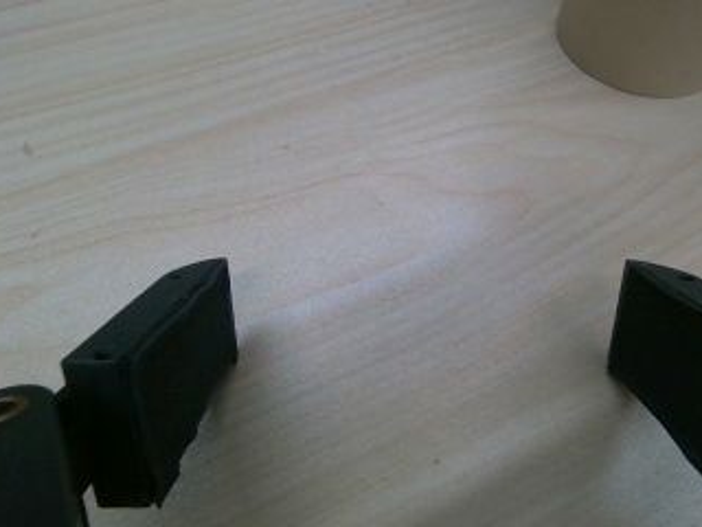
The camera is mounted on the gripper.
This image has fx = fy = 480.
- Estimate the true distance between the surface at 507,422 and the surface at 589,405.
- 1.7 centimetres.
- Next, the distance between the surface at 354,394 and the surface at 696,178.
- 10.4 centimetres.
- From the camera, how far is the surface at 538,477?
- 8.8 centimetres.
- Which one is deeper in the image, the surface at 461,86 or the surface at 589,405?
- The surface at 461,86.
- nearer the camera? the surface at 507,422 or the surface at 696,178
- The surface at 507,422.
